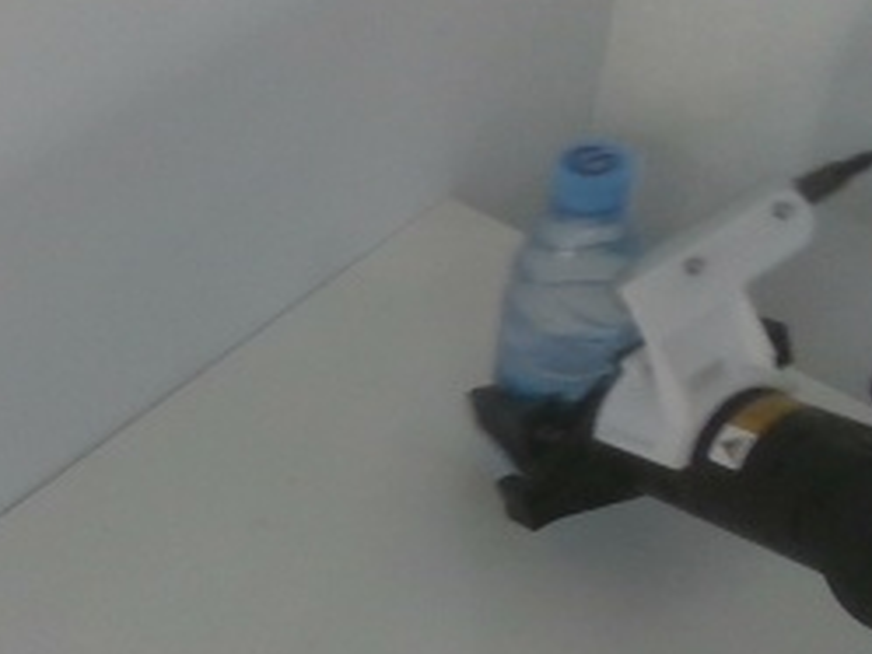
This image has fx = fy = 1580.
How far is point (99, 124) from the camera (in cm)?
65.2
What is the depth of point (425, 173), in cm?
86.7
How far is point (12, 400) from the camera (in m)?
0.71
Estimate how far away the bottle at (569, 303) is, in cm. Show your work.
Physical span ≈ 11.0 cm
Endpoints: (561, 400), (583, 142)
Span in pixels = √((583 - 561)² + (400 - 142)²) = 259 px
Depth = focal length · physical span / span in pixels = 1580 · 11.0 / 259 = 67.1 cm
